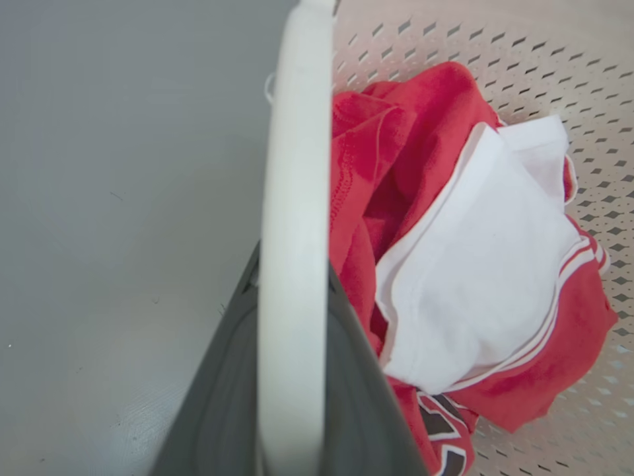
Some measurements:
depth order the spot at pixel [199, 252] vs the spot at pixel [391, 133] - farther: The spot at pixel [199, 252]
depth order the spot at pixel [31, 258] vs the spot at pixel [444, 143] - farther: The spot at pixel [31, 258]
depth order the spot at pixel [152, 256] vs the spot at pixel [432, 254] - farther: The spot at pixel [152, 256]
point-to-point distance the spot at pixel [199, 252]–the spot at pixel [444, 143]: 13.2 centimeters
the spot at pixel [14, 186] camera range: 14.9 centimeters
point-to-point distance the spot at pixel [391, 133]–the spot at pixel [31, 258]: 18.6 centimeters
